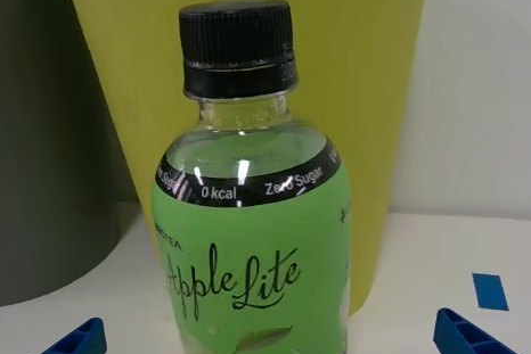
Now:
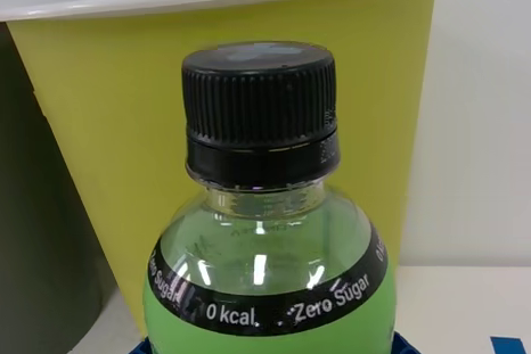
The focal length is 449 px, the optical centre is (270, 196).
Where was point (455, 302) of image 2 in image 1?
[443, 244]
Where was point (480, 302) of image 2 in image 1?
[466, 245]
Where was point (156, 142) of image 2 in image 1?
hidden
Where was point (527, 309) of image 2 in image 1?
[508, 252]
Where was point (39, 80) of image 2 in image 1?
[83, 4]
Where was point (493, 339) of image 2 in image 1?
[475, 275]
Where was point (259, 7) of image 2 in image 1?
out of view
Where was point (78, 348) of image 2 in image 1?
[98, 269]
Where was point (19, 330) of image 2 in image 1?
[48, 246]
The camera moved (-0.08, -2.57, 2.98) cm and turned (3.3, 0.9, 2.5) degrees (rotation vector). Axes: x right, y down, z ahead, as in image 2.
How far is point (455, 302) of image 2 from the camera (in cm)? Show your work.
Same point in image 1: (443, 244)
Lens distortion: small
Corrected for the turn = (443, 244) rotated by (-3.3, -0.9, -2.5) degrees = (439, 262)
Disparity in y = 262 - 302 = -40 px
Pixels from centre = 262 - 196 = 66 px
Depth = (focal length × move down - pixels from centre × move ahead) / disparity = (449 × (-2.57) - 66 × 2.98) / (-40) = (-1153.93 - 196.68) / (-40) = -1350.61 / (-40) = 33.8 cm
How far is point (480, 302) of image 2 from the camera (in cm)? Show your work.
Same point in image 1: (466, 245)
Lens distortion: small
Corrected for the turn = (466, 245) rotated by (-3.3, -0.9, -2.5) degrees = (462, 262)
Disparity in y = 262 - 302 = -40 px
Pixels from centre = 262 - 196 = 66 px
Depth = (focal length × move down - pixels from centre × move ahead) / disparity = (449 × (-2.57) - 66 × 2.98) / (-40) = (-1153.93 - 196.68) / (-40) = -1350.61 / (-40) = 33.8 cm
